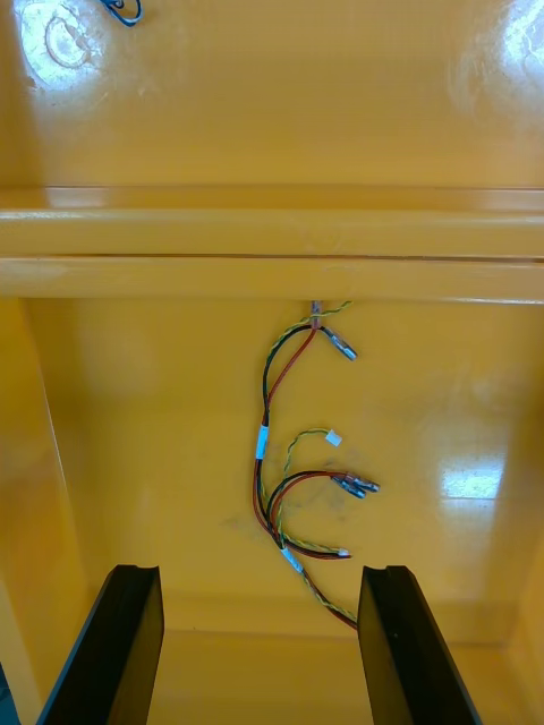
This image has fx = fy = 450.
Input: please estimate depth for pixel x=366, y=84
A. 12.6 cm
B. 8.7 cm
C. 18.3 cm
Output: C. 18.3 cm
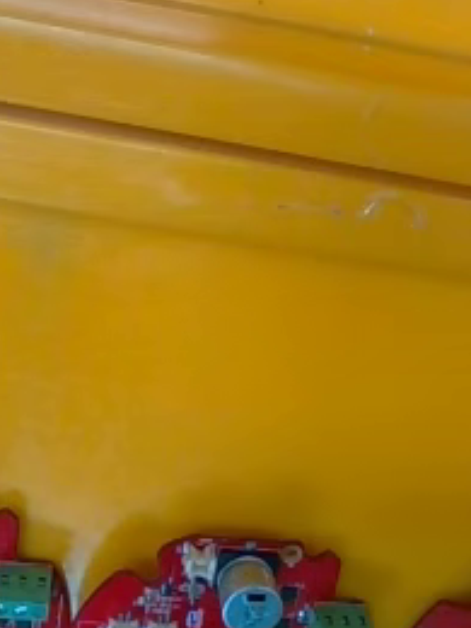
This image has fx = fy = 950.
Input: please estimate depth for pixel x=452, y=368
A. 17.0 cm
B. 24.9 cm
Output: B. 24.9 cm
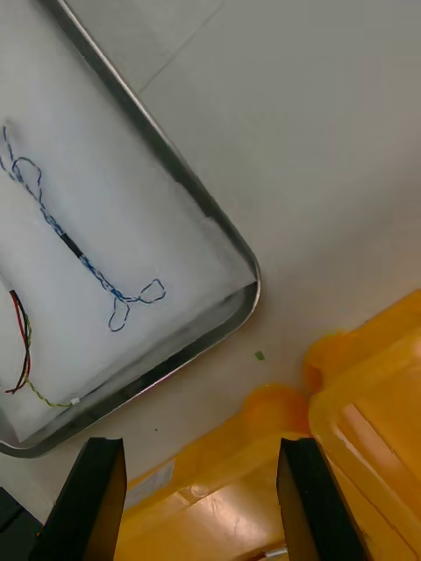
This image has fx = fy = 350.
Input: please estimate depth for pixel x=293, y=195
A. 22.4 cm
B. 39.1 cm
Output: A. 22.4 cm
